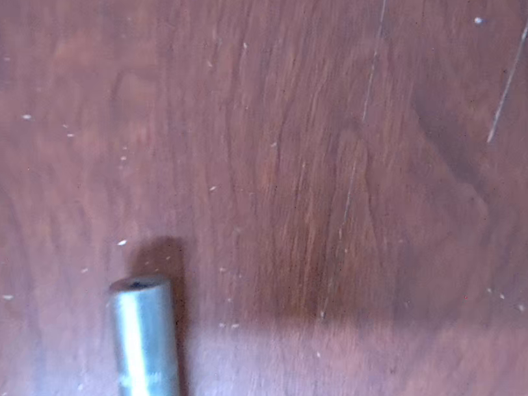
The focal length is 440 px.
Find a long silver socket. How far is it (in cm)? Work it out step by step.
Pixel: (142, 307)
Opposite edges: (117, 373), (177, 367)
Apparent size = sqrt((177 - 117)^2 + (373 - 367)^2) = 60 px
True size ≈ 1.6 cm
Depth = focal length * true size / apparent size = 440 * 1.6 / 60 = 11.7 cm
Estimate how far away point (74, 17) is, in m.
0.119
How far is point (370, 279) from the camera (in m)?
0.134
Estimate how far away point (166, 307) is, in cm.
12.2
